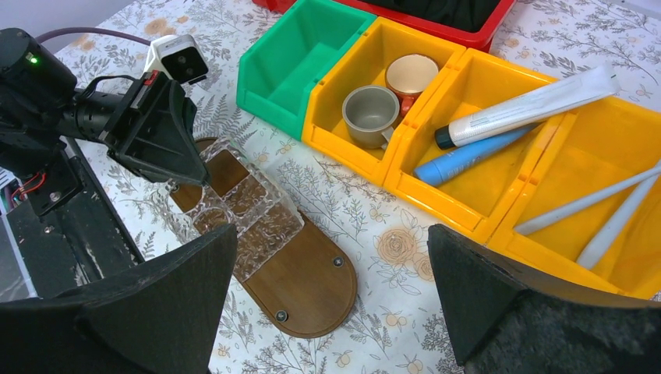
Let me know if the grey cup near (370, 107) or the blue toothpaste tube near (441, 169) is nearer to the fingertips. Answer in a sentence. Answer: From the fingertips, the nearer of the grey cup near (370, 107) and the blue toothpaste tube near (441, 169) is the blue toothpaste tube.
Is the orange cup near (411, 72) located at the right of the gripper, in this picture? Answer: yep
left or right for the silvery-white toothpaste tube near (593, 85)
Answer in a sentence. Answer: To grasp the silvery-white toothpaste tube near (593, 85), the jaws have to slide right.
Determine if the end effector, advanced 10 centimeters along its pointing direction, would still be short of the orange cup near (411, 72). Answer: yep
